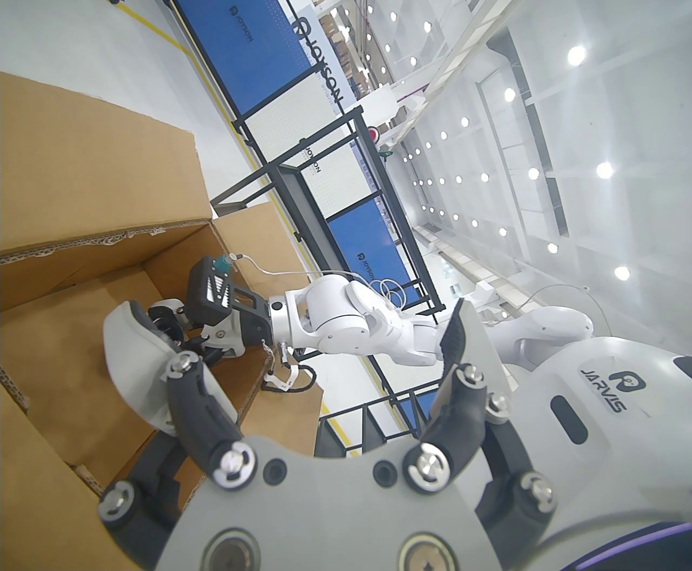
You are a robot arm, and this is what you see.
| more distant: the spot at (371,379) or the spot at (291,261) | the spot at (371,379) |
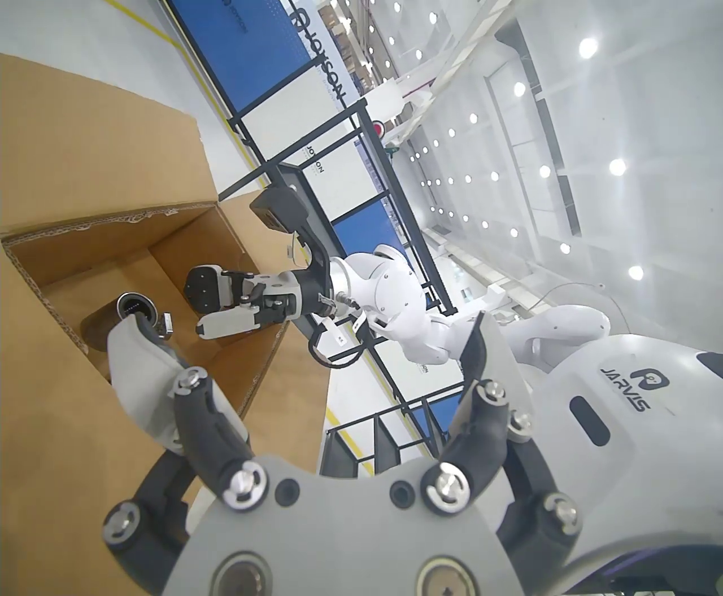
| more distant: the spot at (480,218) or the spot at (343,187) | the spot at (480,218) |
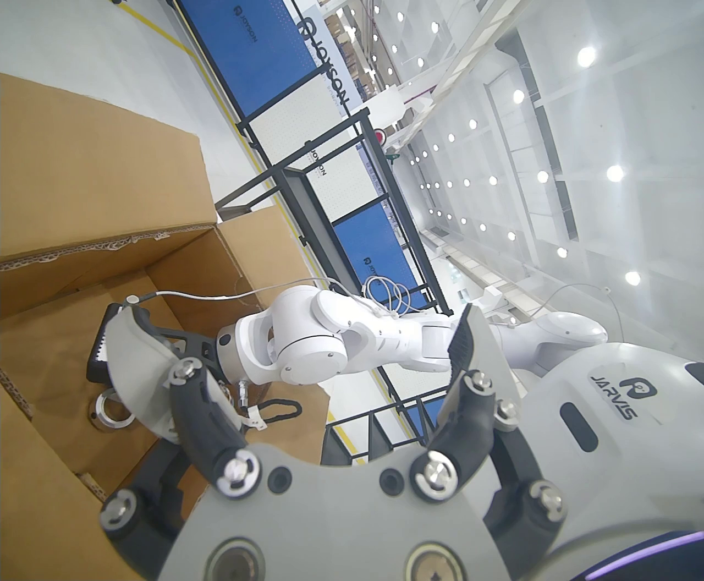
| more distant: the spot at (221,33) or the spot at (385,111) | the spot at (385,111) |
